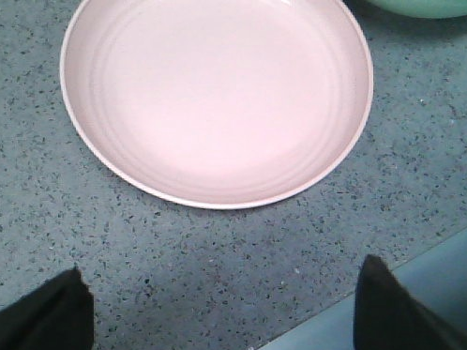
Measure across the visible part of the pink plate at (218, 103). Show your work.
Real size ≈ 18.7 cm
Edges: (66, 104), (369, 104)
Size in the image = 369 − 66 = 303 px
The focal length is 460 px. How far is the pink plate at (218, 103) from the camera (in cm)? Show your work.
Distance = focal length × real size ÷ size in the image = 460 × 18.7 ÷ 303 = 28.4 cm
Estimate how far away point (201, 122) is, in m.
0.306
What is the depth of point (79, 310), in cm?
10.3
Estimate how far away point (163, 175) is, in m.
0.285
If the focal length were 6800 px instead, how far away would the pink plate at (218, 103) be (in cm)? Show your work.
Distance = focal length × real size ÷ size in the image = 6800 × 18.7 ÷ 303 = 419.7 cm
